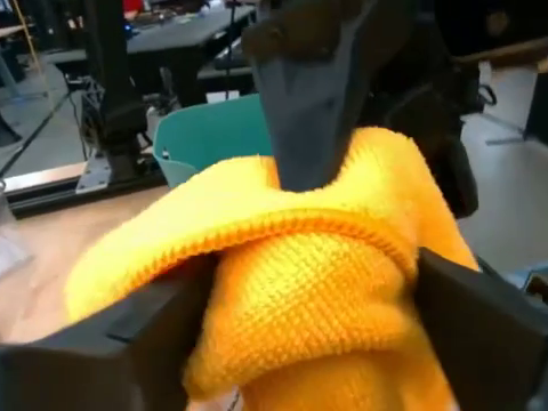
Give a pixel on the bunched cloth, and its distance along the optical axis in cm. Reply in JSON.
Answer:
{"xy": [312, 263], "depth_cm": 7.9}

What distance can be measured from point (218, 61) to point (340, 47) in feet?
2.98

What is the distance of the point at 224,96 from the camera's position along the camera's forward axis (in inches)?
38.74

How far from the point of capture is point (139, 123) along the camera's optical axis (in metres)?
0.57

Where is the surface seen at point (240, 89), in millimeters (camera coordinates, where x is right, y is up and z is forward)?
(-86, 298, 957)

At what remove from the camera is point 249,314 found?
0.08 m

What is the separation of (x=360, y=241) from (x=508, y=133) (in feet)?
8.69

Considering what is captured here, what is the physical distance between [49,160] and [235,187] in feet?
11.15

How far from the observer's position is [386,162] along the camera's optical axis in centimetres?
10.2

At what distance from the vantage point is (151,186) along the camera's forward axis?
1.980 ft

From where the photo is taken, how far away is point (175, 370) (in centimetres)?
7.7

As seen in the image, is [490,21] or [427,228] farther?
[490,21]

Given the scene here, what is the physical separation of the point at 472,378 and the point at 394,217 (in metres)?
0.04

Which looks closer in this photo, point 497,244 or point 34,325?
point 34,325

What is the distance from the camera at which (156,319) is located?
0.221 feet

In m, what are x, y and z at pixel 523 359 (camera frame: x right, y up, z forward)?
(0.043, -0.027, 0.063)

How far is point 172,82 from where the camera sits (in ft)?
3.24

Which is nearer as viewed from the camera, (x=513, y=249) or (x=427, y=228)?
(x=427, y=228)
